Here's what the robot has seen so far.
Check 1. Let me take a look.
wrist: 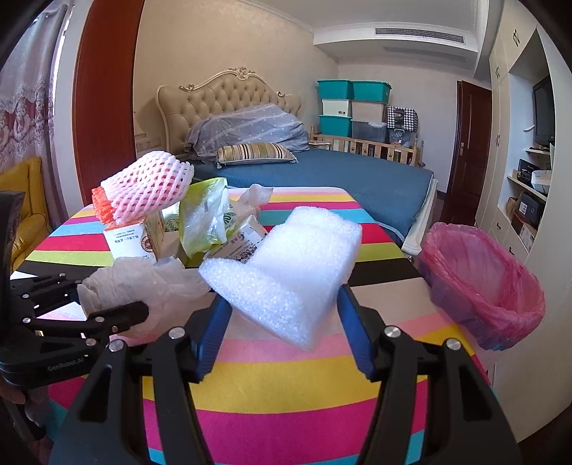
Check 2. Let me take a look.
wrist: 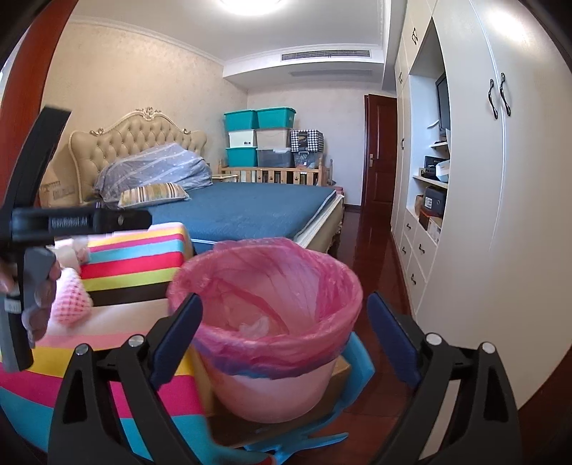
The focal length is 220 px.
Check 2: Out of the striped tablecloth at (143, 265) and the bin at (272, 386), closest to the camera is the bin.
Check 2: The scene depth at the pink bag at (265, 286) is 0.37 m.
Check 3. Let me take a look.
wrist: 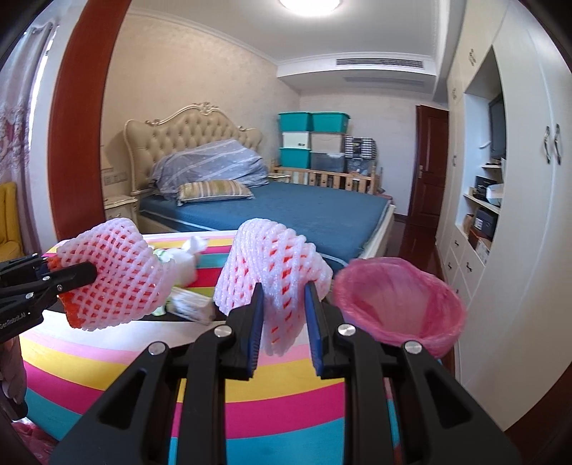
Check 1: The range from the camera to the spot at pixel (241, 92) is 2.08 m.
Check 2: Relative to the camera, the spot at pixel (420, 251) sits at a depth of 1.16 m.
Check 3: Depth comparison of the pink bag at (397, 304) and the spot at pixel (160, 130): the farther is the spot at pixel (160, 130).
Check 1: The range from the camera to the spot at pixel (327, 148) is 3.33 m.
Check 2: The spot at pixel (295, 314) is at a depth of 0.34 m.
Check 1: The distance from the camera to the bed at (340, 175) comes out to 1.22 m.
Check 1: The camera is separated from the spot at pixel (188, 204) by 0.23 m.
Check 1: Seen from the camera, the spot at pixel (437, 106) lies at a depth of 2.58 m.
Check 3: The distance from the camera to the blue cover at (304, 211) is 1.35 m.
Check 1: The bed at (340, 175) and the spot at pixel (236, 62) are 2.03 m apart.
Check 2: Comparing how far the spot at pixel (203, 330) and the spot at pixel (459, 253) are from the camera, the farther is the spot at pixel (459, 253).
